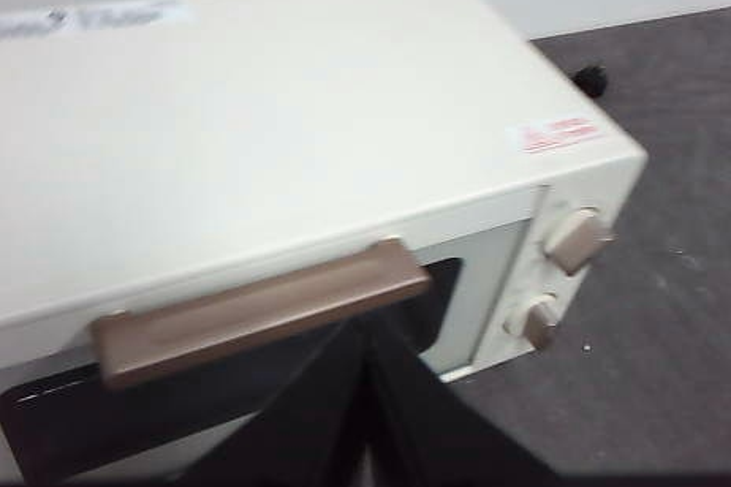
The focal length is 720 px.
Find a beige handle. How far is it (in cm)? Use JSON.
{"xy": [263, 310], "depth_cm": 28.4}
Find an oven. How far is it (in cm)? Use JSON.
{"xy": [212, 132], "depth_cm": 33.5}
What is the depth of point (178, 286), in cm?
27.8
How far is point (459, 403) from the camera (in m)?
0.096
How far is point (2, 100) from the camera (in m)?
0.332
